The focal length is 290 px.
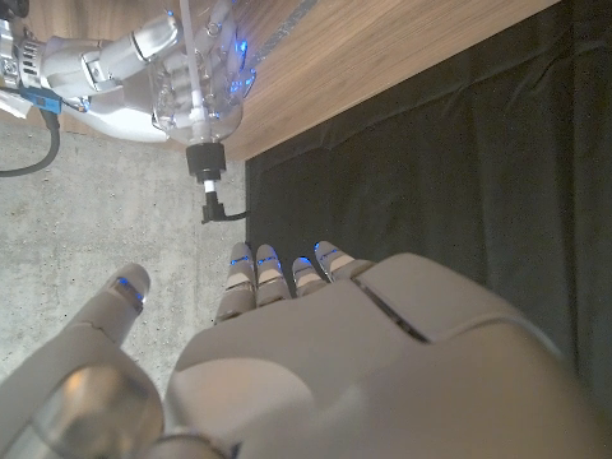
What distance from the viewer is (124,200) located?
0.713 meters

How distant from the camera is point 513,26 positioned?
17.36 inches

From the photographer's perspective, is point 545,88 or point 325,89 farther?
point 325,89

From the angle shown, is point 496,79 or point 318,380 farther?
point 496,79

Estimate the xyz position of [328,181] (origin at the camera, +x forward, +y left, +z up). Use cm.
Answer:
(68.5, -4.6, 10.2)

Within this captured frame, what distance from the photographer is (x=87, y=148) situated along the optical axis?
66.3 centimetres

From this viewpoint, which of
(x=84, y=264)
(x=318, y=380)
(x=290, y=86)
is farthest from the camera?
(x=84, y=264)

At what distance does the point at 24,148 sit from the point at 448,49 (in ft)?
2.880

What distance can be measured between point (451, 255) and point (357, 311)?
497 millimetres

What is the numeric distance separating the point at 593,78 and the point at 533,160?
0.092 m

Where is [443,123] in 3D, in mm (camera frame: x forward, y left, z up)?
(509, -216, 159)

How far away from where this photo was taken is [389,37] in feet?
1.420

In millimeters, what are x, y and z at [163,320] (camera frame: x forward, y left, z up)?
(760, 409, -240)

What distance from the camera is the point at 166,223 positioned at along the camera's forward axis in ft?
2.570

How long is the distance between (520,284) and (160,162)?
83.6 centimetres

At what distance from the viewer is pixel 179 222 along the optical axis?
2.655ft

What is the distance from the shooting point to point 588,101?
399 mm

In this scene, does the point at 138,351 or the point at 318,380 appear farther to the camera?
the point at 138,351

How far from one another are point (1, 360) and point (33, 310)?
10.8 centimetres

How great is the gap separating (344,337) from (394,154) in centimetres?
54.8

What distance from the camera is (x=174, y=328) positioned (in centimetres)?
77.9

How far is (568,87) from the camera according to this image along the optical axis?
41.0 cm

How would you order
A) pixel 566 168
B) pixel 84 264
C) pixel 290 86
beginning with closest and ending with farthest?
1. pixel 566 168
2. pixel 290 86
3. pixel 84 264
